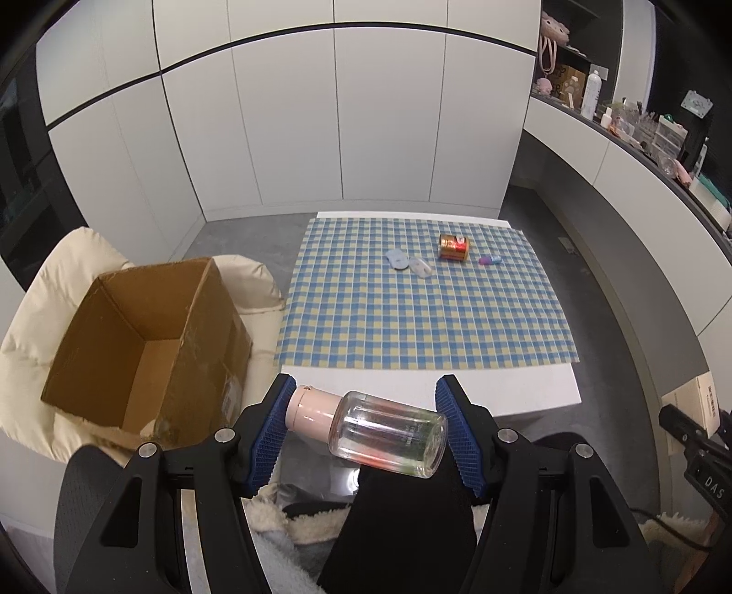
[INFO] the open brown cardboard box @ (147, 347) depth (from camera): 0.511 m.
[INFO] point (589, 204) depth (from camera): 1.243 m.
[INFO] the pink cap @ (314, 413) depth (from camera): 0.099 m.
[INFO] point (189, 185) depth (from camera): 1.298 m.
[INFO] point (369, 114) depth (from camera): 1.077 m.
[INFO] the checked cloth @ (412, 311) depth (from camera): 0.530 m.
